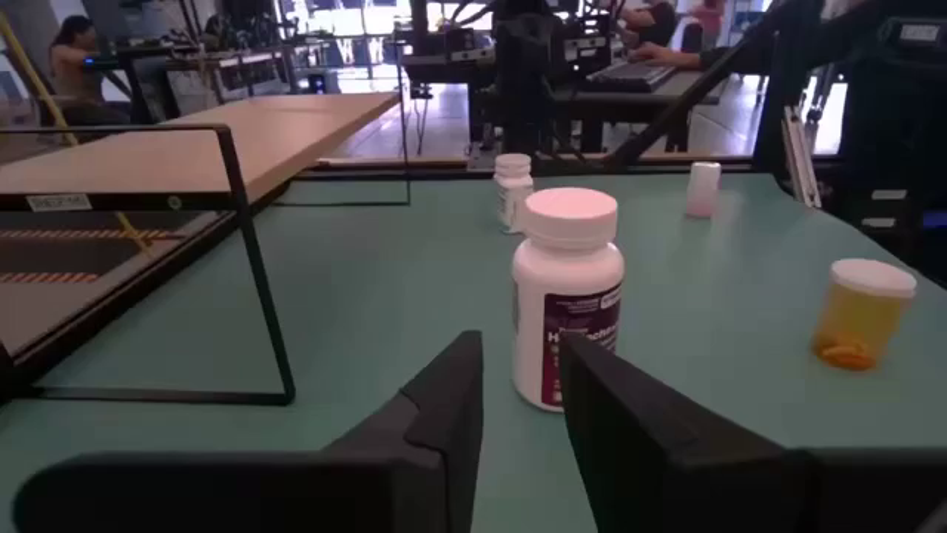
- What is the distance that the fingertips are from the tall white-capped bottle at pixel <565, 298> (m)?
- 0.161 m
